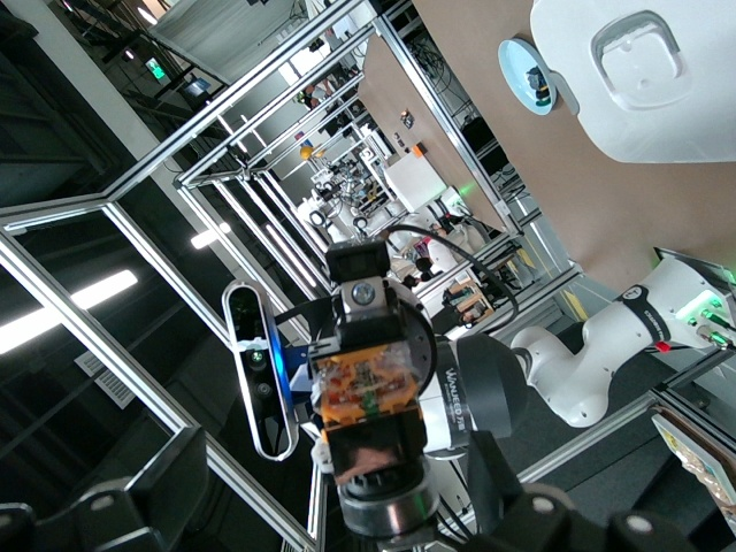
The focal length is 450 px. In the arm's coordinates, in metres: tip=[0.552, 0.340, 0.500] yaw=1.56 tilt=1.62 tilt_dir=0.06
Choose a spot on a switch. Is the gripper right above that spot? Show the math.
Switch: at (365, 390)
Where the gripper would land: (341, 439)
Error right in the picture ≈ -0.014 m (measured in the arm's xy plane; from this camera angle, the point appears right of the landing spot)
Error up in the picture ≈ 0.009 m
Picture right, in the arm's axes = (cos(yaw), sin(yaw)) = (cos(1.56), sin(1.56)) = (0.011, 1.000)
Picture up, in the arm's axes = (-sin(yaw), cos(yaw)) = (-1.000, 0.011)
Move = error right × picture right + error up × picture up = -0.014 × (0.011, 1.000) + 0.009 × (-1.000, 0.011) = (-0.009, -0.014) m
Goal = tip + move = (0.552, 0.340) + (-0.009, -0.014) = (0.543, 0.326) m
Length of the move = √((-0.009)² + (-0.014)²) = 0.017 m
Lined up (within 0.02 m)? 0.017 < 0.02, so yes
